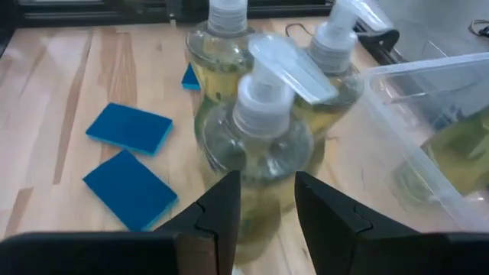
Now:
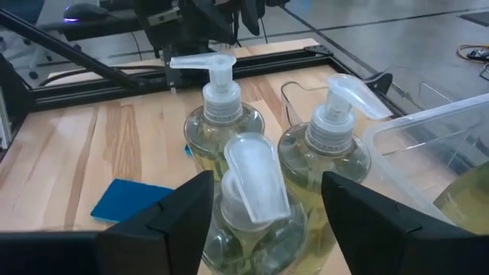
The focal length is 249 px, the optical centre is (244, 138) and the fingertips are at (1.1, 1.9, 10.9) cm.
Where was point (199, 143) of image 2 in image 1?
[202, 54]
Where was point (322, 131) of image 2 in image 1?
[322, 48]
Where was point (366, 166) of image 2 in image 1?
[357, 92]
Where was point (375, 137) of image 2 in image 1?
[372, 79]
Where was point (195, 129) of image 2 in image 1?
[200, 41]
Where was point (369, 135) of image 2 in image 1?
[367, 74]
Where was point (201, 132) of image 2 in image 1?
[205, 44]
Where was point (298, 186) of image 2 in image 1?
[299, 107]
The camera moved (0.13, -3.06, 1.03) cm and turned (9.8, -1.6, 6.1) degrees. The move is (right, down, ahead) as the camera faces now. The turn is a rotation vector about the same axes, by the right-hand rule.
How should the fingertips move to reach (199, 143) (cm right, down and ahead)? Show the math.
Match in image 1: (202, 54)
Lens distortion: small
Without the rotation = (202, 54) rotated by (-9.8, 1.6, -6.1) degrees = (205, 104)
Parallax in y = 104 - 143 = -39 px
Pixels from centre = 104 - 138 = -34 px
Depth = (focal length * move down - pixels from centre * move ahead) / parallax = (249 * (-3.06) - (-34) * 1.03) / (-39) = (-761.94 - (-35.02)) / (-39) = -726.92 / (-39) = 18.6 cm
Right of the camera = (x - centre x) * depth / focal length = (199 - 244) * 18.6 / 249 = -3.4 cm
Down from the camera = (y - centre y) * depth / focal length = (143 - 138) * 18.6 / 249 = 0.4 cm
Offset = (right, down, depth) - fingertips = (-3.4, 0.4, 18.6) - (1.1, 1.9, 10.9) = (-4.5, -1.5, 7.7) cm
If I closed now, would that point be between the fingertips? no
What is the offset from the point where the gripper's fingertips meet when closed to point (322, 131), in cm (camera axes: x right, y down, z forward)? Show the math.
Match in image 1: (322, 48)
Lens distortion: small
Without the rotation = (322, 48) rotated by (-9.8, 1.6, -6.1) degrees = (318, 85)
Parallax in y = 85 - 131 = -46 px
Pixels from centre = 85 - 138 = -53 px
Depth = (focal length * move down - pixels from centre * move ahead) / parallax = (249 * (-3.06) - (-53) * 1.03) / (-46) = (-761.94 - (-54.59)) / (-46) = -707.35 / (-46) = 15.4 cm
Right of the camera = (x - centre x) * depth / focal length = (322 - 244) * 15.4 / 249 = 4.8 cm
Down from the camera = (y - centre y) * depth / focal length = (131 - 138) * 15.4 / 249 = -0.4 cm
Offset = (right, down, depth) - fingertips = (4.8, -0.4, 15.4) - (1.1, 1.9, 10.9) = (3.7, -2.3, 4.5) cm
If I closed now, would that point be between the fingertips? no
